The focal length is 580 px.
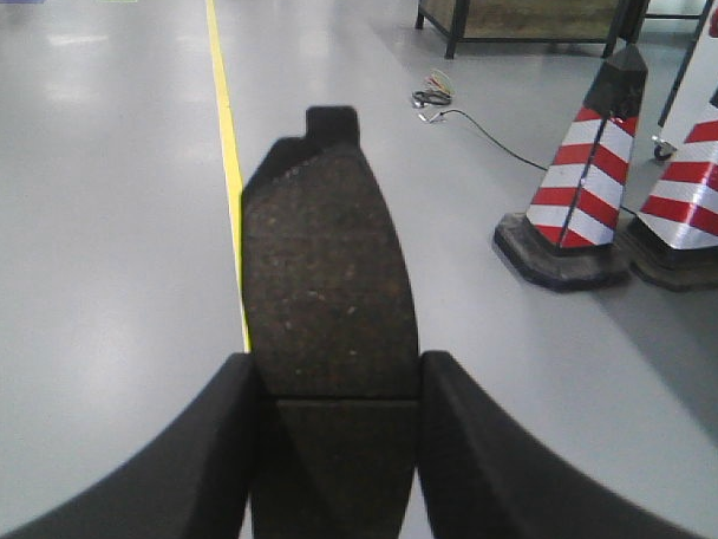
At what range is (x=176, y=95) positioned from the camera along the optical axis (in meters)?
2.759

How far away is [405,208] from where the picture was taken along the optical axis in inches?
82.96

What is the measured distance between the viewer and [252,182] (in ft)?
0.386

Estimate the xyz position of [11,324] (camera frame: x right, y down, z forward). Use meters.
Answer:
(-0.888, 0.140, 1.474)

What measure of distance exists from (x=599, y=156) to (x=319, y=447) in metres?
1.733

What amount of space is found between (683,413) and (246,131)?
1895 millimetres

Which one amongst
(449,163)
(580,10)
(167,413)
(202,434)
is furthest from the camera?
(580,10)

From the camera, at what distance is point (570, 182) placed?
1.736m

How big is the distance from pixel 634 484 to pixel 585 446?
0.388 feet

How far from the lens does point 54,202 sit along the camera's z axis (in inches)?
76.05

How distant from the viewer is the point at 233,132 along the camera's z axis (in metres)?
2.474

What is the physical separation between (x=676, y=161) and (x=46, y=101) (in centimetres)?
257.3

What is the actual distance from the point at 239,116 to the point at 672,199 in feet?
5.813

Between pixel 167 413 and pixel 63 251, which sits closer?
pixel 167 413

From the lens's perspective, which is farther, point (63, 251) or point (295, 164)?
point (63, 251)

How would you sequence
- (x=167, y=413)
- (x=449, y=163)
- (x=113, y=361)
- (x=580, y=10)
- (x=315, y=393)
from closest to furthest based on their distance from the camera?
(x=315, y=393)
(x=167, y=413)
(x=113, y=361)
(x=449, y=163)
(x=580, y=10)

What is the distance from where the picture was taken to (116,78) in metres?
2.882

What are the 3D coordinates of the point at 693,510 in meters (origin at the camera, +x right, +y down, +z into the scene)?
(0.694, 0.498, 1.255)

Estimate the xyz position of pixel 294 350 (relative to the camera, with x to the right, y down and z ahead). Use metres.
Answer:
(-0.013, 0.016, 0.114)

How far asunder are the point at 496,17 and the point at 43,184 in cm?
271.1

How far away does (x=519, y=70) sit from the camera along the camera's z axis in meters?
3.476

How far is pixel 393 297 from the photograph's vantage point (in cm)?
11.4
